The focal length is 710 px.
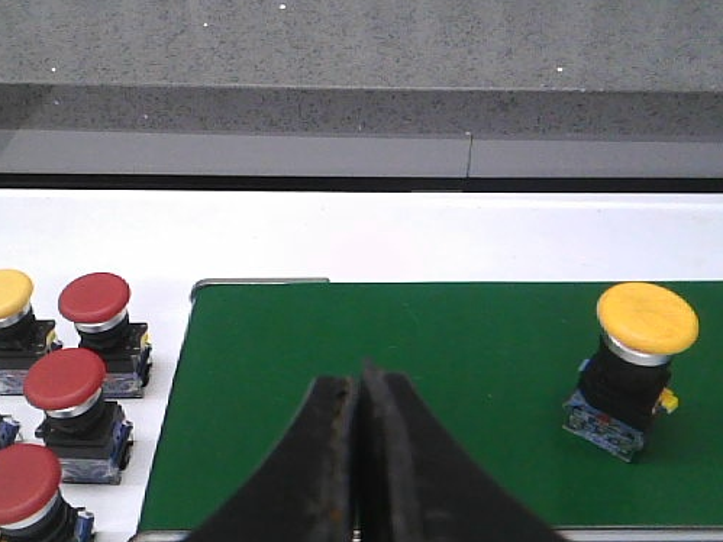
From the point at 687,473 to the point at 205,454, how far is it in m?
0.213

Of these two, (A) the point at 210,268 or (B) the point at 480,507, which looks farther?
(A) the point at 210,268

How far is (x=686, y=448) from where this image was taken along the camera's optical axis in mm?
325

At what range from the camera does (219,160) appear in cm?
58.2

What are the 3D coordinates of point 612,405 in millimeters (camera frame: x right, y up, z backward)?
(109, -58, -313)

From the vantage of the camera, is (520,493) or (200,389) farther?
(200,389)

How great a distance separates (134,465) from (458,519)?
36.3cm

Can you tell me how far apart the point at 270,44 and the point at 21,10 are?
239 millimetres

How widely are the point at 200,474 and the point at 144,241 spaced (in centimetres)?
26.9

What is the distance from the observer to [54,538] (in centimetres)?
32.9

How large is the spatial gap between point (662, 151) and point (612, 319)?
1.086 feet

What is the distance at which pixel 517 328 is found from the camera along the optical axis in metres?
0.383

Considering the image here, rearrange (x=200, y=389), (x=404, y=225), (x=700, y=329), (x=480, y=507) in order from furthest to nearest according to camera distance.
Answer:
1. (x=404, y=225)
2. (x=700, y=329)
3. (x=200, y=389)
4. (x=480, y=507)

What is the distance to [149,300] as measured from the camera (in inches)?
19.42

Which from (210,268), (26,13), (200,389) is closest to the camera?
(200,389)

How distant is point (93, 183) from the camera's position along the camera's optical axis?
600 mm

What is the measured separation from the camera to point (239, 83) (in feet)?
1.742

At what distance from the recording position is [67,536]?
1.100 ft

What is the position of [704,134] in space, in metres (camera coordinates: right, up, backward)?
(0.268, 0.107, -0.560)

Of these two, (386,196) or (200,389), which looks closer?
(200,389)

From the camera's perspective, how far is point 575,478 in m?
0.314

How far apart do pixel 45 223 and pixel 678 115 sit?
1.631 feet

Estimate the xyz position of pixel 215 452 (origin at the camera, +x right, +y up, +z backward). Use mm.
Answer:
(-66, -82, -325)
